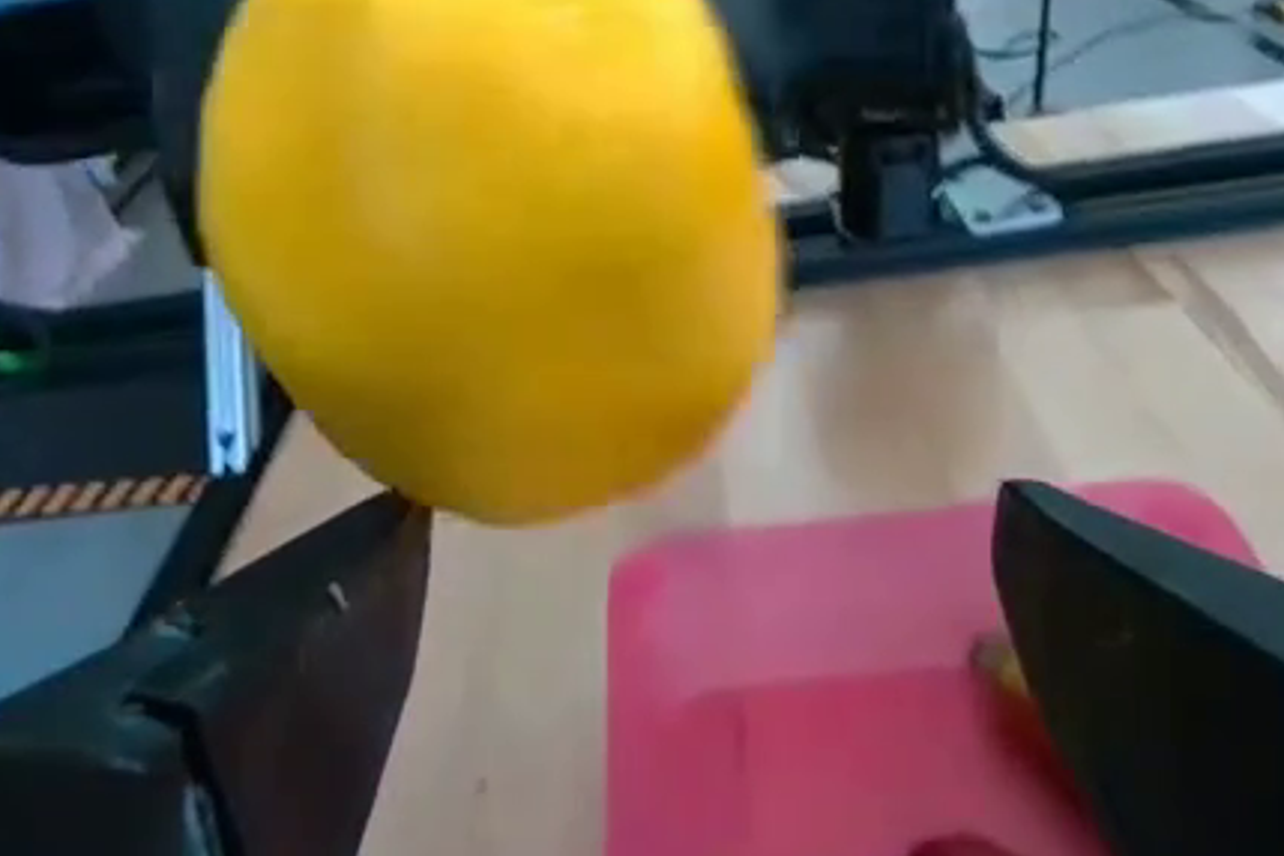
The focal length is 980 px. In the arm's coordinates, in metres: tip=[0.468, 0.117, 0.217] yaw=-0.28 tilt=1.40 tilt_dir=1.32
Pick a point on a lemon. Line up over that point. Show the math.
Lemon: at (492, 187)
Spot straight below the gripper: (697, 543)
Offset right in the image ~ -0.010 m
Offset up in the image ~ -0.011 m (measured in the arm's xy plane; from this camera angle, the point appears above the landing spot)
Image right, in the arm's axes = (cos(yaw), sin(yaw)) = (cos(-0.28), sin(-0.28)) = (0.961, -0.276)
Image up, in the arm's axes = (-sin(yaw), cos(yaw)) = (0.276, 0.961)
Move = offset right * image right + offset up * image up = -0.010 * (0.961, -0.276) + (-0.011) * (0.276, 0.961) = (-0.013, -0.008) m
Goal = tip + move = (0.468, 0.117) + (-0.013, -0.008) = (0.455, 0.109) m
Distance to move = sqrt((-0.013)**2 + (-0.008)**2) = 0.015 m
Lined up before the move (within 0.02 m)? 0.015 < 0.02, so yes
